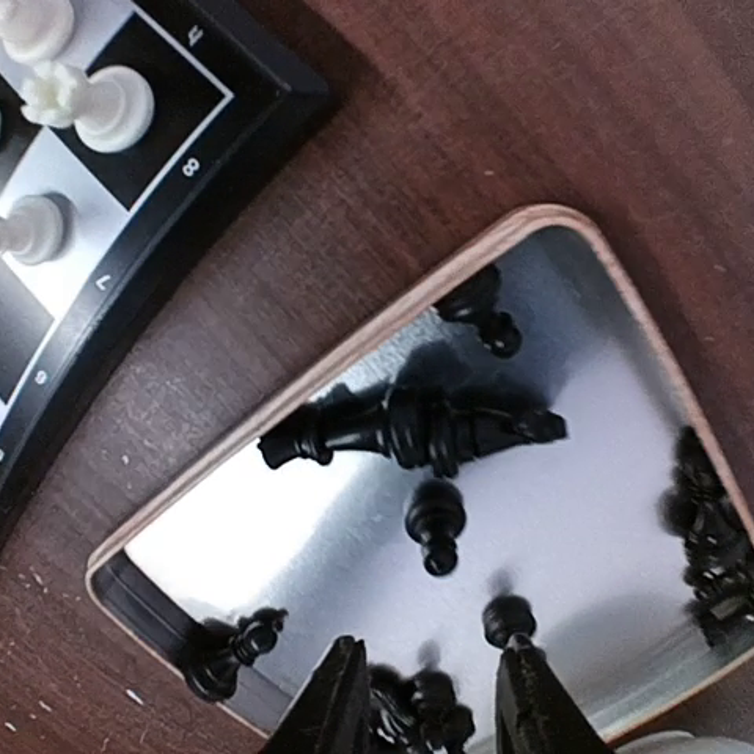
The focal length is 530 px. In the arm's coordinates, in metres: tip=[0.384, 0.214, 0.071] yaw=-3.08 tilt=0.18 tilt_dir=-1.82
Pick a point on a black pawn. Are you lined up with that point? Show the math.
Black pawn: pixel (437, 517)
Spot straight below the gripper: (423, 573)
Offset right in the picture ≈ 0.005 m
Offset up in the picture ≈ 0.010 m
Picture right, in the arm's axes = (cos(yaw), sin(yaw)) = (cos(-3.08), sin(-3.08)) = (-0.998, -0.062)
Picture up, in the arm's axes = (-sin(yaw), cos(yaw)) = (0.062, -0.998)
Move = offset right × picture right + offset up × picture up = 0.005 × (-0.998, -0.062) + 0.010 × (0.062, -0.998) = (-0.004, -0.010) m
Goal = tip + move = (0.384, 0.214) + (-0.004, -0.010) = (0.380, 0.204) m
Length of the move = √((-0.004)² + (-0.010)²) = 0.011 m
Lined up (within 0.02 m)? 0.011 < 0.02, so yes
